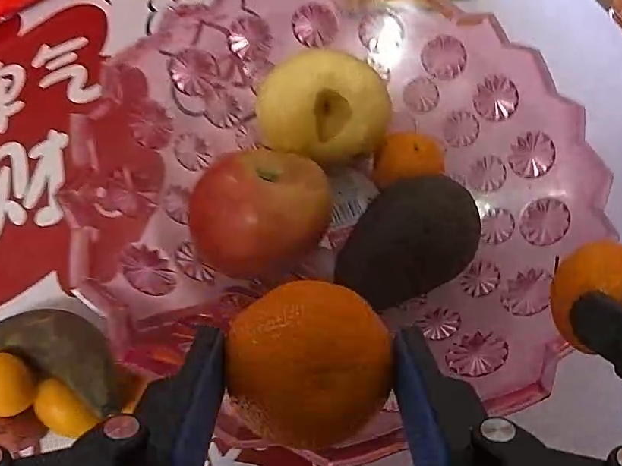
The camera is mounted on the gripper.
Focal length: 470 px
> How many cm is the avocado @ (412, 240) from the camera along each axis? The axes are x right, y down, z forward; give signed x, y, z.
(4.9, 0.8, 20.4)
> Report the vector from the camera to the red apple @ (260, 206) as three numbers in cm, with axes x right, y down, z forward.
(-1.8, -0.7, 20.2)
